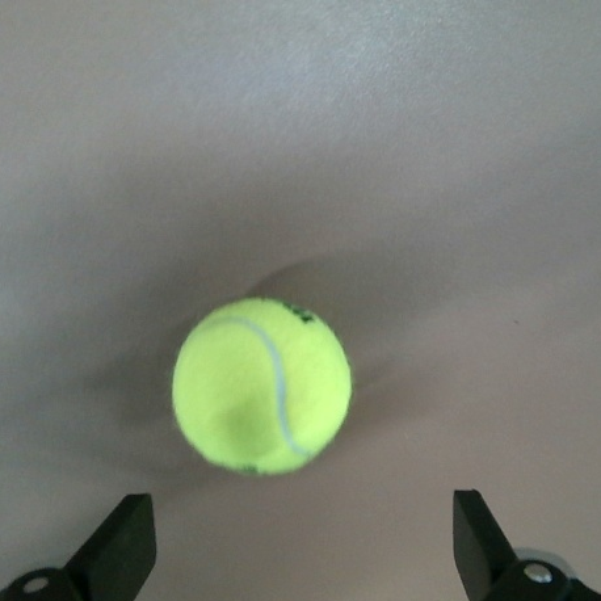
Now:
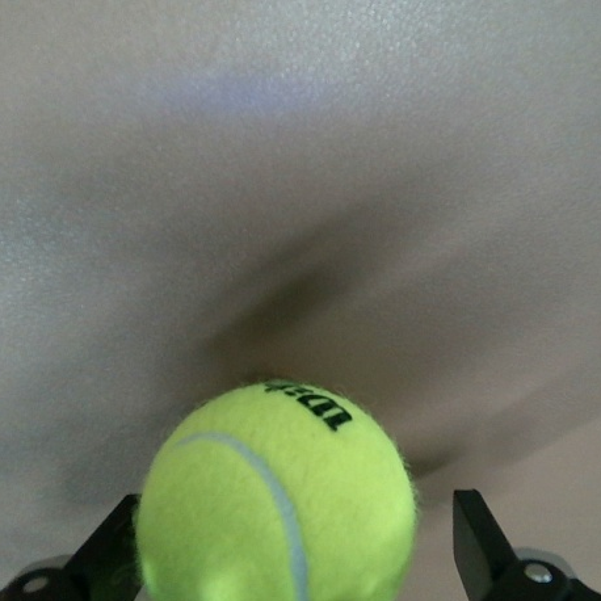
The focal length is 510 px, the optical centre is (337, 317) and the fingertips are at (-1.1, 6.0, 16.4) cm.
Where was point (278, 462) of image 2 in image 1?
[271, 332]
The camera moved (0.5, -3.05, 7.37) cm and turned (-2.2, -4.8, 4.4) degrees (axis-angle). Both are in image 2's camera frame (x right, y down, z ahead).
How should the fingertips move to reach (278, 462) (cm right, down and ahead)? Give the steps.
In image 1: (271, 332)
Lens distortion: small
Corrected for the turn = (271, 332) rotated by (2.2, 4.8, -4.4) degrees = (315, 316)
Shift in y = 316 - 462 = -146 px
Pixels from centre = 316 - 317 = -1 px
Depth = (focal length · move down - pixels from centre · move ahead) / shift = (510 · (-3.05) - (-1) · 7.37) / (-146) = (-1555.5 - (-7.37)) / (-146) = -1548.13 / (-146) = 10.6 cm
Right of the camera = (x - centre x) · depth / focal length = (278 - 337) · 10.6 / 510 = -1.2 cm
Down from the camera = (y - centre y) · depth / focal length = (462 - 317) · 10.6 / 510 = 3.0 cm
From the fingertips = (right, down, depth) - fingertips = (-1.2, 3.0, 10.6) - (-1.1, 6.0, 16.4) = (-0.1, -3.0, -5.8) cm
Between the fingers? no
